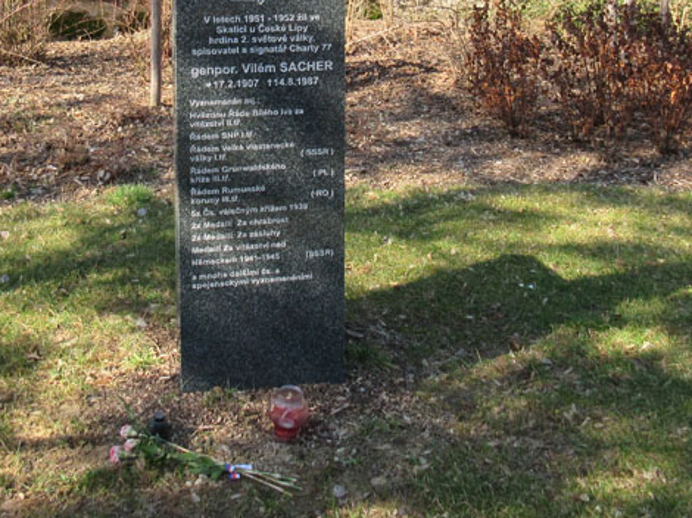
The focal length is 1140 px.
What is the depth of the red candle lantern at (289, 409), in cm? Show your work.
Edge pixels: (288, 385), (288, 441)
True size: about 17.5 cm
Size in pixels = 441 - 385 = 56 px
Distance from the camera = focal length * true size / size in pixels = 1140 * 17.5 / 56 = 356.2 cm
